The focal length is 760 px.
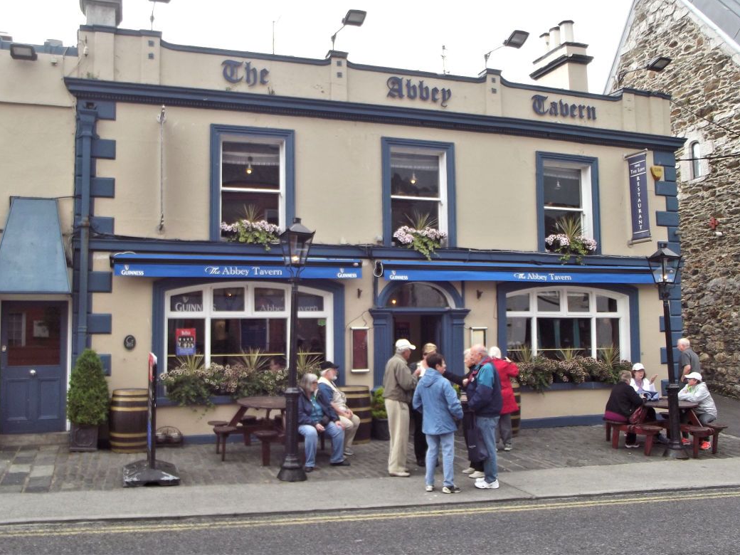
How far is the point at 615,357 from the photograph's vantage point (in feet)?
48.5

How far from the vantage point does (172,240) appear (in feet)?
39.3

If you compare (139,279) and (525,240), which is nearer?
(139,279)

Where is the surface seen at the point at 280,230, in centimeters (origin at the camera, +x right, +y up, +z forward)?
(-148, 78, 1265)

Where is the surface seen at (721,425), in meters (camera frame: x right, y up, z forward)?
(5.72, -2.42, 12.27)

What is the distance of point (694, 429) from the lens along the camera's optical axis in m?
11.3

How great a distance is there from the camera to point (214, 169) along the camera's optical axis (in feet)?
40.7

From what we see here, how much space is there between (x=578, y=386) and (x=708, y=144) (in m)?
8.36

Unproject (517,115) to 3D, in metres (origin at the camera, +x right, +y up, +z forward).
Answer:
(2.83, 3.10, 14.53)

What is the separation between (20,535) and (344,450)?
4.82 metres

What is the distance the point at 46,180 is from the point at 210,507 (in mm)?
6361

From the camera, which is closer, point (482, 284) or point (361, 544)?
point (361, 544)

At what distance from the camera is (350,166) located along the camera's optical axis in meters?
13.2

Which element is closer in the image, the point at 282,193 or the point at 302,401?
the point at 302,401

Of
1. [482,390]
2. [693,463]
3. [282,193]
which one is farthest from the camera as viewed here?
[282,193]

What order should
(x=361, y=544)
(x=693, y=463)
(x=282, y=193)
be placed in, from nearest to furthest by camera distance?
1. (x=361, y=544)
2. (x=693, y=463)
3. (x=282, y=193)

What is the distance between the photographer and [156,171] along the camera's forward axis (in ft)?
39.5

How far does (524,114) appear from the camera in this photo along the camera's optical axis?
1459 cm

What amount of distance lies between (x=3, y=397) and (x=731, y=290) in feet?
51.2

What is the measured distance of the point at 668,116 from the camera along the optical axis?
15.8m

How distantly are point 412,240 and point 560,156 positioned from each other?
12.1 ft

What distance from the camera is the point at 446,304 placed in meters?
13.6

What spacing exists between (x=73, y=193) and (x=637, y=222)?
10.2 metres
